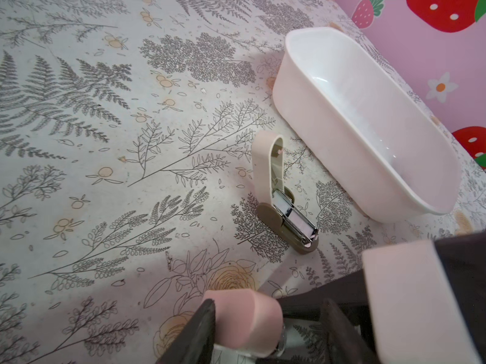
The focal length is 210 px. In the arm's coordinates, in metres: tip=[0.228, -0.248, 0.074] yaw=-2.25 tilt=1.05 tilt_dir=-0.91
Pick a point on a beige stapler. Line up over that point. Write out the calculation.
Beige stapler: pixel (284, 197)
Spot straight below the gripper: (234, 315)
Error right in the picture ≈ 0.033 m
Error up in the picture ≈ 0.085 m
Picture right, in the arm's axes = (cos(yaw), sin(yaw)) = (cos(-2.25), sin(-2.25)) = (-0.628, -0.778)
Picture up, in the arm's axes = (-sin(yaw), cos(yaw)) = (0.778, -0.628)
Move = error right · picture right + error up · picture up = 0.033 · (-0.628, -0.778) + 0.085 · (0.778, -0.628) = (0.045, -0.079) m
New position = tip + move = (0.228, -0.248) + (0.045, -0.079) = (0.273, -0.327) m
Length of the move = √(0.045² + (-0.079)²) = 0.091 m
Lined up to begin with (within 0.02 m)? 0.091 ≥ 0.02, so no
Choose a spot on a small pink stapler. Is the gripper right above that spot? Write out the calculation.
Small pink stapler: pixel (243, 317)
Spot straight below the gripper: (234, 315)
Error right in the picture ≈ -0.011 m (measured in the arm's xy plane; from this camera angle, the point appears right of the landing spot)
Error up in the picture ≈ -0.002 m
Picture right, in the arm's axes = (cos(yaw), sin(yaw)) = (cos(-2.25), sin(-2.25)) = (-0.628, -0.778)
Picture up, in the arm's axes = (-sin(yaw), cos(yaw)) = (0.778, -0.628)
Move = error right · picture right + error up · picture up = -0.011 · (-0.628, -0.778) + (-0.002) · (0.778, -0.628) = (0.005, 0.010) m
New position = tip + move = (0.228, -0.248) + (0.005, 0.010) = (0.233, -0.238) m
Length of the move = √(0.005² + 0.010²) = 0.011 m
Lined up (within 0.02 m)? 0.011 < 0.02, so yes
